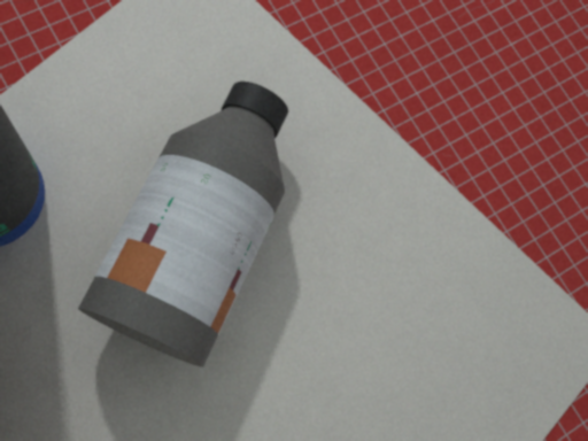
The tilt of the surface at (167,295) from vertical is 81°.
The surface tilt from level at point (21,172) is 90°.
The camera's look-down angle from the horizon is 73°.
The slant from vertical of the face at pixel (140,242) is 59°.
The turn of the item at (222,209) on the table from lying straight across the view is 66°.
